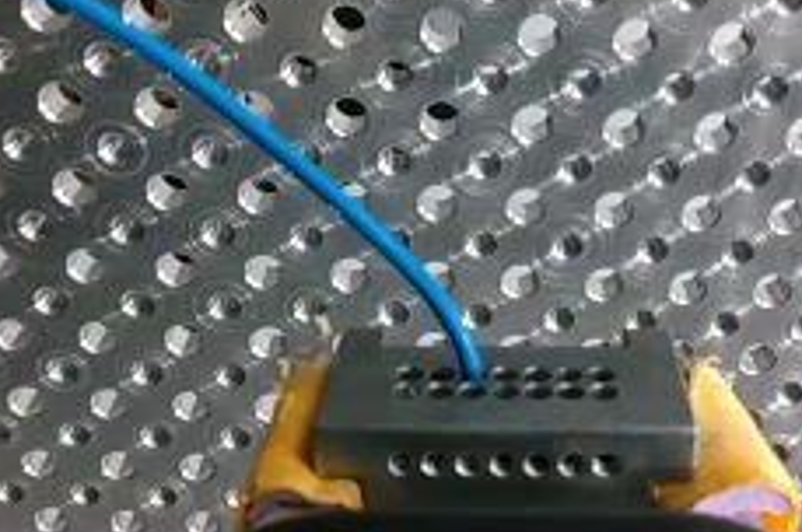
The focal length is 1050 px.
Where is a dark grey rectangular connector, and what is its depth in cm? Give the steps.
Pixel: (551, 435)
Edge pixels: (320, 418), (691, 418)
Size in pixels = 691 - 320 = 371 px
Actual size ≈ 4.4 cm
Distance = focal length * actual size / size in pixels = 1050 * 4.4 / 371 = 12.5 cm
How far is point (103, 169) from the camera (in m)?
0.234
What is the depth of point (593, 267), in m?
0.249
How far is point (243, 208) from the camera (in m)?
0.239
